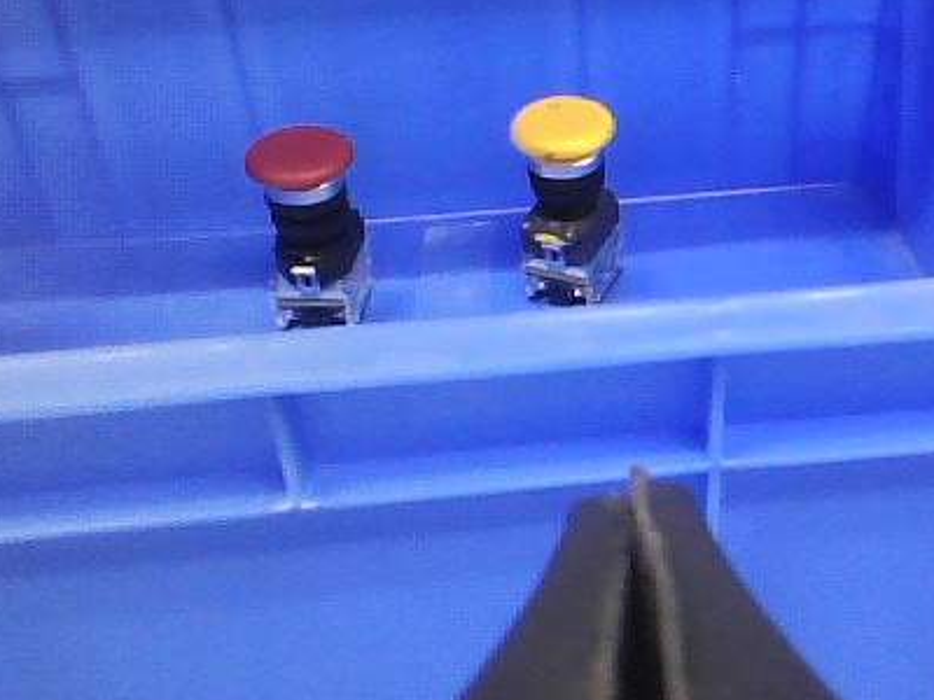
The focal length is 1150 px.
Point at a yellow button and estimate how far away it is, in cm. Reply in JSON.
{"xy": [559, 127], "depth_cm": 42.1}
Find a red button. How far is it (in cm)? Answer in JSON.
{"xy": [295, 159], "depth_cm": 41.5}
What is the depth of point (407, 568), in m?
0.20
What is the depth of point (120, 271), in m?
0.48
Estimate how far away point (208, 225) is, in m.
0.50
